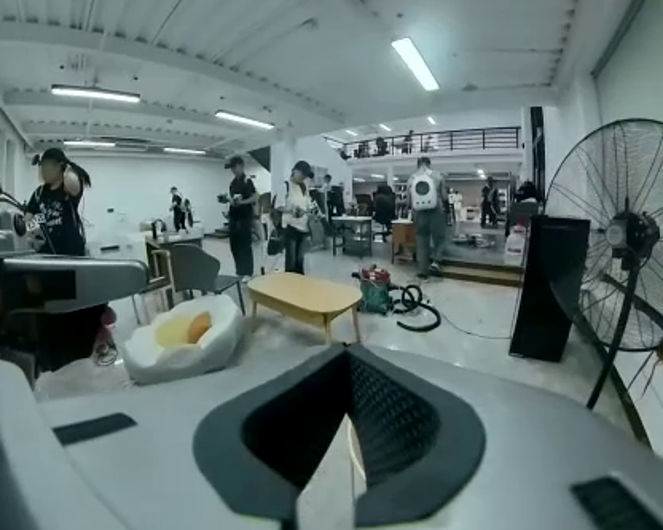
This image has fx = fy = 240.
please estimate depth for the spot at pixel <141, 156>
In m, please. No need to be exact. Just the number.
4.9

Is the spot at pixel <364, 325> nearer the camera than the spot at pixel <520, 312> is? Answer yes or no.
No.

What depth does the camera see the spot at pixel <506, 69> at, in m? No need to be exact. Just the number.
2.0

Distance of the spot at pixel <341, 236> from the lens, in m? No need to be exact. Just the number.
5.2

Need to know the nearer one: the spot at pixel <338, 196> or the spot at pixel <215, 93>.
spot at pixel <215, 93>

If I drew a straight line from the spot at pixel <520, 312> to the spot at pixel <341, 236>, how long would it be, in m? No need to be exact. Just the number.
4.0

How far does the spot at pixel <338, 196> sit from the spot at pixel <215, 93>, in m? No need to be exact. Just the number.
3.2

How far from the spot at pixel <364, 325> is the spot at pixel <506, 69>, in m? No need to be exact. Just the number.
3.6

